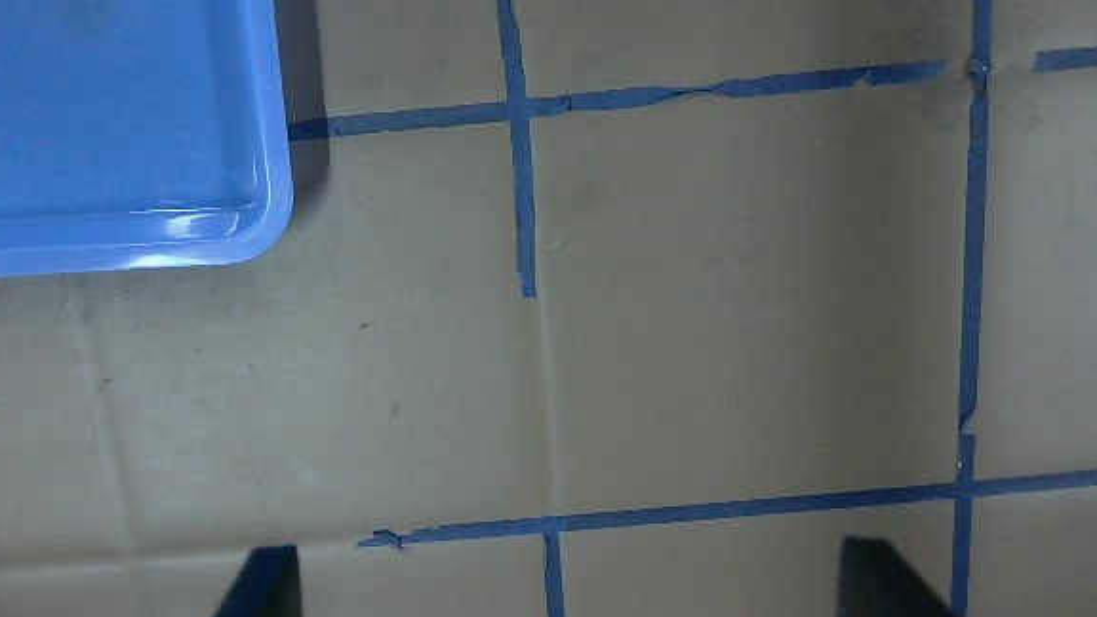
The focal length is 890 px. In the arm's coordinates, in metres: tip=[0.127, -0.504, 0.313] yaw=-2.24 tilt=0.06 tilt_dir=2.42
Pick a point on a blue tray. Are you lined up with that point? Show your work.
Blue tray: pixel (86, 94)
Where the gripper would land: (524, 250)
Offset right in the picture ≈ -0.224 m
Offset up in the picture ≈ 0.089 m
Picture right, in the arm's axes = (cos(yaw), sin(yaw)) = (cos(-2.24), sin(-2.24)) = (-0.620, -0.784)
Picture up, in the arm's axes = (-sin(yaw), cos(yaw)) = (0.784, -0.620)
Move = offset right × picture right + offset up × picture up = -0.224 × (-0.620, -0.784) + 0.089 × (0.784, -0.620) = (0.209, 0.120) m
New position = tip + move = (0.127, -0.504) + (0.209, 0.120) = (0.336, -0.384) m
Distance to move = √(0.209² + 0.120²) = 0.241 m
Lined up (within 0.02 m)? 0.241 ≥ 0.02, so no
